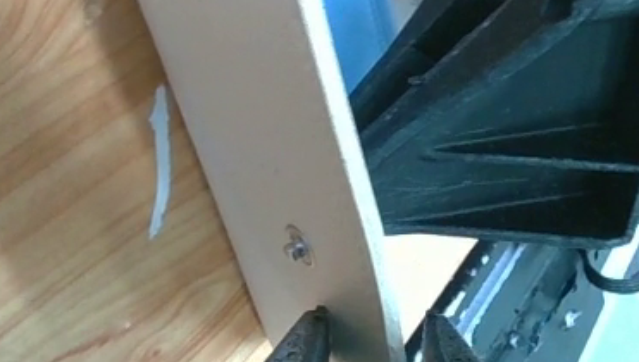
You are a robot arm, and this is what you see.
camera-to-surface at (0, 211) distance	14 cm.
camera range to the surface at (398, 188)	17 cm.
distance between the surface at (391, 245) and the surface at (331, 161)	13 cm.
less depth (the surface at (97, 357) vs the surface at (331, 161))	The surface at (331, 161).
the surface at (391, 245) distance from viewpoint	25 cm.
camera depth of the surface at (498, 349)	31 cm.
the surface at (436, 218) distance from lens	18 cm.
